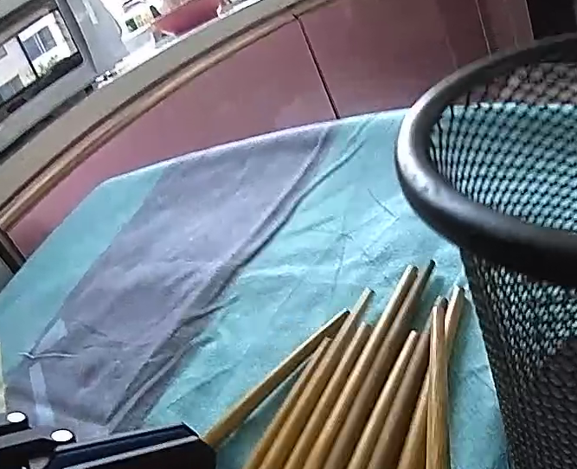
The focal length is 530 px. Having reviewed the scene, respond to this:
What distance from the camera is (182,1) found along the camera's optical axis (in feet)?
4.633

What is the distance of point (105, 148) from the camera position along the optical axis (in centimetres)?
75.3

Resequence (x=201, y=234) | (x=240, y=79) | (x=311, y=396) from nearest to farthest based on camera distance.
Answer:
(x=311, y=396), (x=201, y=234), (x=240, y=79)

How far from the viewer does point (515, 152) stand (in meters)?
0.104

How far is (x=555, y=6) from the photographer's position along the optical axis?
192.2 cm

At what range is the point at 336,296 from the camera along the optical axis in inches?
8.52

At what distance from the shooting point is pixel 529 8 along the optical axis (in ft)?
6.559

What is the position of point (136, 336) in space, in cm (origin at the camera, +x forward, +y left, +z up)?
(26.6, 8.0, -4.8)

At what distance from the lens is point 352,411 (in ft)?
0.510

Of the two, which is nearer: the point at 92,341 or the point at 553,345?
the point at 553,345

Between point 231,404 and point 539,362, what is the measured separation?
144mm

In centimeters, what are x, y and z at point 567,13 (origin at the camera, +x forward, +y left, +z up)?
(191.2, -106.7, 102.0)

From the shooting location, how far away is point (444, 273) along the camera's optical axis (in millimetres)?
199

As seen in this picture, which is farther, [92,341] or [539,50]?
[92,341]

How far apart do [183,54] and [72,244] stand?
51.8cm

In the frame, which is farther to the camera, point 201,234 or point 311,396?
point 201,234

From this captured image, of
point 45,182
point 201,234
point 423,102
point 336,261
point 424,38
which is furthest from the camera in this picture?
point 424,38

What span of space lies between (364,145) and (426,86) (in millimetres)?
1340

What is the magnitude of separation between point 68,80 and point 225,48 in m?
0.281

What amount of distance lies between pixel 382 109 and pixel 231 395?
123.7 cm

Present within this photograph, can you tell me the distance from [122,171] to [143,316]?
546 millimetres

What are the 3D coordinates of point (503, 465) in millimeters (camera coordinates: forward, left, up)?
(123, -56, -61)

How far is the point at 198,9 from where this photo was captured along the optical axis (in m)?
1.095
